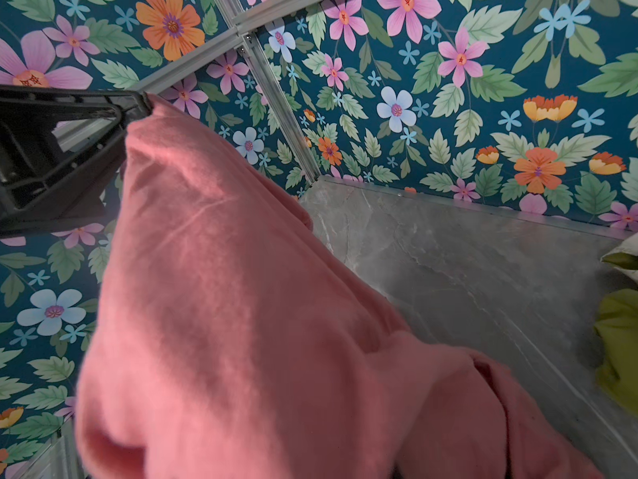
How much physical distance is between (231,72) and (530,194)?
0.688 metres

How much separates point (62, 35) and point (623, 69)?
811mm

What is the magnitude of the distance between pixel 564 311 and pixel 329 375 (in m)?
0.426

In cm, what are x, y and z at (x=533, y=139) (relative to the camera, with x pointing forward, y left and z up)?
(38.5, -33.6, 14.7)

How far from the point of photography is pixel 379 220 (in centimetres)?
59.9

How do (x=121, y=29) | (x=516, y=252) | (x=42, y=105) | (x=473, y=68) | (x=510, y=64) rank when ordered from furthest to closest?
(x=121, y=29) → (x=516, y=252) → (x=473, y=68) → (x=510, y=64) → (x=42, y=105)

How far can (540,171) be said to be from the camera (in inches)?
16.05

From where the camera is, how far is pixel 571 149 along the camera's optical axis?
1.178ft

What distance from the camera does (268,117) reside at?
746mm

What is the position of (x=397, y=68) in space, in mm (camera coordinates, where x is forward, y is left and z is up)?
(456, -141, 284)

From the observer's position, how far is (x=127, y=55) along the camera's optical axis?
0.533 m

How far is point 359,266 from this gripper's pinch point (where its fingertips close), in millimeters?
452

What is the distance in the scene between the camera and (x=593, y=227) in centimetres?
39.4

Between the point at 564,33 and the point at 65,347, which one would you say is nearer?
the point at 564,33

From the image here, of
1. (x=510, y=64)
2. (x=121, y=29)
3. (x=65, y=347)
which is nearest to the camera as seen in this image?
(x=510, y=64)

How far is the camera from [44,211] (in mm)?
154

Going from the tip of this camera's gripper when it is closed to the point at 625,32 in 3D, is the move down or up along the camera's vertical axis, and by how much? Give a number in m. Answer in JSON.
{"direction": "up", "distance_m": 0.260}

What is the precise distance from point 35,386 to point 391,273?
2.358 feet

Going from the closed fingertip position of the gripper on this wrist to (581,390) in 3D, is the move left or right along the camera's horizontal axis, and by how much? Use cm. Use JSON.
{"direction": "right", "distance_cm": 29.4}

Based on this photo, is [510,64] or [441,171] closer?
[510,64]

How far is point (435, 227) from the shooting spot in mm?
519

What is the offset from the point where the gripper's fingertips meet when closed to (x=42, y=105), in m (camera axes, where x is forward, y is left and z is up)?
(0.059, 0.152, 0.114)

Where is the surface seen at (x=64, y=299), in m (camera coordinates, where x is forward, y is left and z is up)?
(0.565, 0.482, -0.106)

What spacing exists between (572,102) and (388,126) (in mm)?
302

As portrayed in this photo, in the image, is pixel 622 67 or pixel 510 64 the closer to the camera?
pixel 622 67

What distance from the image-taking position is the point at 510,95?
36.8 centimetres

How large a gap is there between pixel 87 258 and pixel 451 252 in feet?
2.283
